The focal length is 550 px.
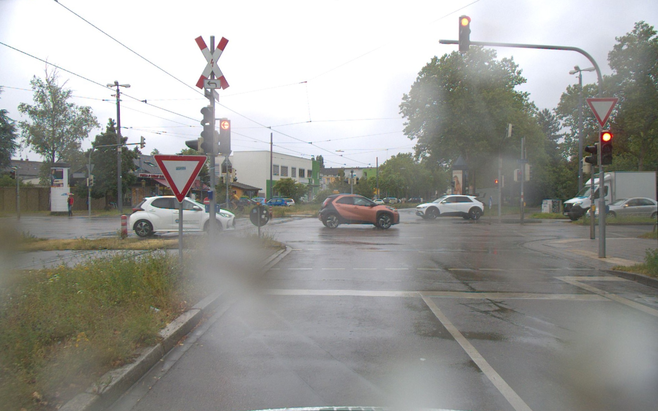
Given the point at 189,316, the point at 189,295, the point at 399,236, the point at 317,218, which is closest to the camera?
the point at 189,316

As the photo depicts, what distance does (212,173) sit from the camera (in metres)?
8.90

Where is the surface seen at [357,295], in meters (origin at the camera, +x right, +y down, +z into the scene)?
(0.35, 1.38, 8.57)

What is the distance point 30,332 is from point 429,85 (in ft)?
171

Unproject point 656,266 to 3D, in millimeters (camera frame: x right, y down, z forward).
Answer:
(6296, 1194, 10830)

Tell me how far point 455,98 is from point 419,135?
205 inches

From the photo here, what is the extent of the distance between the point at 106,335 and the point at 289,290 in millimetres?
4436

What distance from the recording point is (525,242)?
19.4 meters

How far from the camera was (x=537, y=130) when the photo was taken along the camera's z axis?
180 feet

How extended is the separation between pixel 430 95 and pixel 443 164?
13324 millimetres

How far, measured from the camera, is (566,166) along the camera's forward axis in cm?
1469

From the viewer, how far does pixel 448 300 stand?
8.39m

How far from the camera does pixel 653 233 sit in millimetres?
20598

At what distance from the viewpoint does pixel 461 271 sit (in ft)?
38.0

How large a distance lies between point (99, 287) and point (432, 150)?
57.5 metres

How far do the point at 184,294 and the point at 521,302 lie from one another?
5038 mm

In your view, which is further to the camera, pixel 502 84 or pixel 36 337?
pixel 502 84

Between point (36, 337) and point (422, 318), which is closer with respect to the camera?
point (36, 337)

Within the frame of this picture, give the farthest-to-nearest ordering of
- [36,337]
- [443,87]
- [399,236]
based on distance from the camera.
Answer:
[443,87] > [399,236] > [36,337]

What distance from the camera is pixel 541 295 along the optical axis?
895 centimetres

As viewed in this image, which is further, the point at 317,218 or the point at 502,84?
the point at 502,84

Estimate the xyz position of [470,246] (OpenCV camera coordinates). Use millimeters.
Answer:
(4236, 1299, 17180)

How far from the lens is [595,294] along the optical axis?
29.8ft
